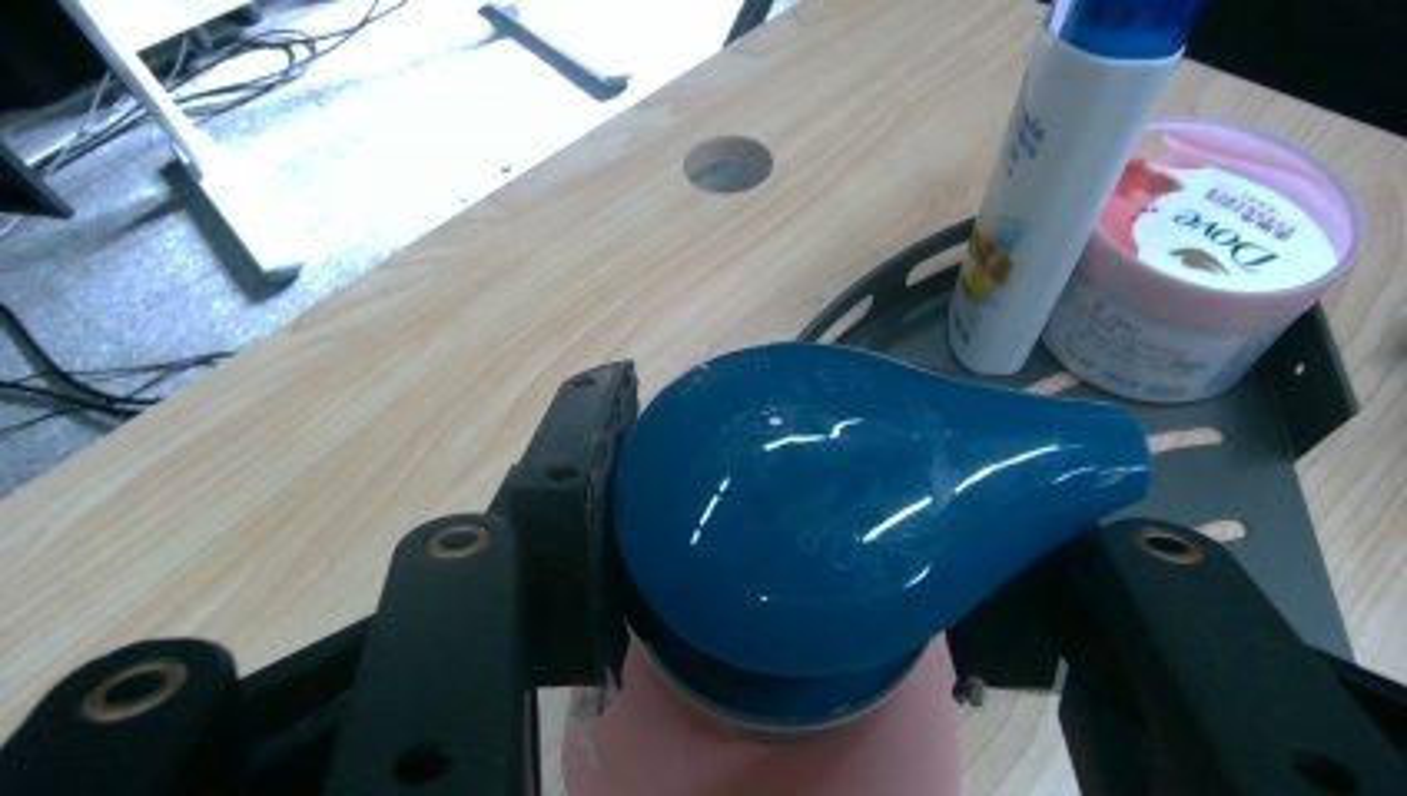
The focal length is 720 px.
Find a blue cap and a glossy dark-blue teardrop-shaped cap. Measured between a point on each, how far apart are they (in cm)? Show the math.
Blue cap: pixel (1110, 34), depth ≈ 19.0 cm
Glossy dark-blue teardrop-shaped cap: pixel (847, 485), depth ≈ 7.4 cm
Gap across the image ≈ 14.1 cm
Depth gap = 19.0 - 7.4 = 11.6 cm
Total distance = √(gap across the image² + depth gap²) = √(14.1² + 11.6²) = 18.3 cm
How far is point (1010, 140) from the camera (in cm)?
24.0
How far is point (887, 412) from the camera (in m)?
0.078
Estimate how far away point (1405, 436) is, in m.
0.286
